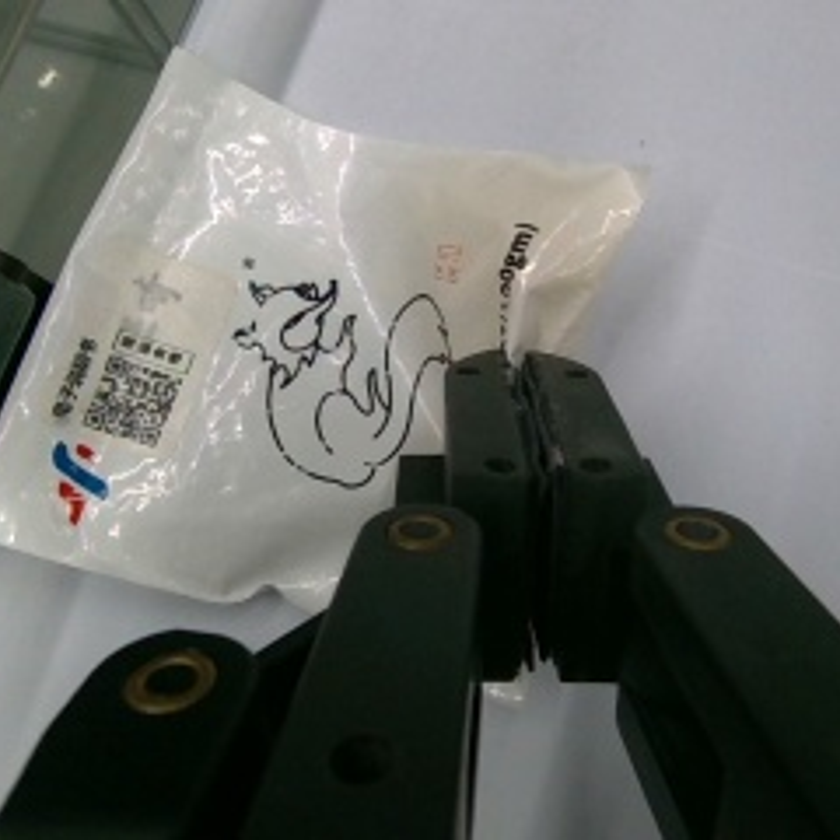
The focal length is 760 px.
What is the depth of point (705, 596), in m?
0.062
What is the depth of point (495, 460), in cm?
8.2
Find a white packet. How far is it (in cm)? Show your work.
Position in the image: (306, 257)
Edges: (197, 598), (391, 144)
Size in the image = √((391 - 197)² + (598 - 144)²) = 494 px
Actual size ≈ 7.5 cm
Depth = focal length × actual size / size in the image = 760 × 7.5 / 494 = 11.5 cm
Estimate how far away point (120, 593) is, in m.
0.112
